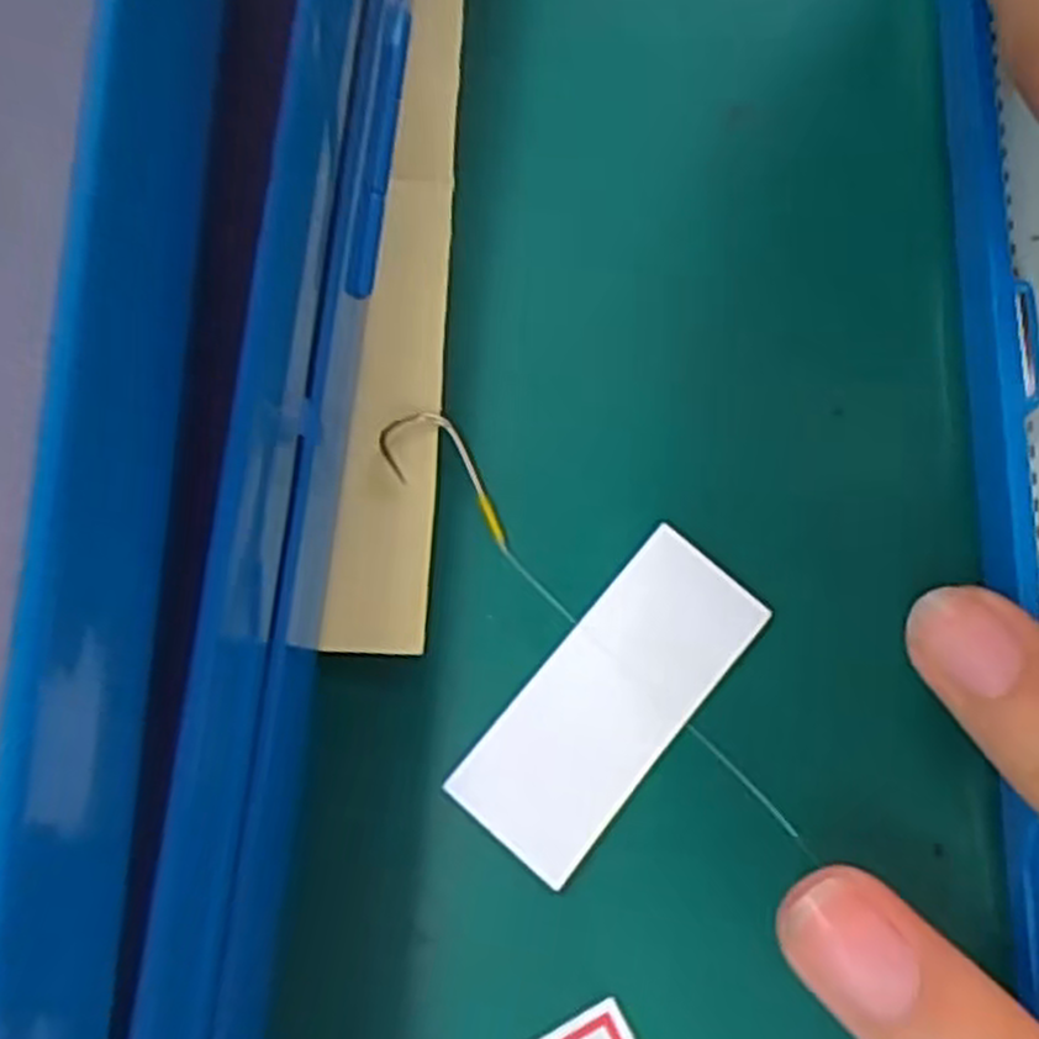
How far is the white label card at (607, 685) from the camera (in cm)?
13.1
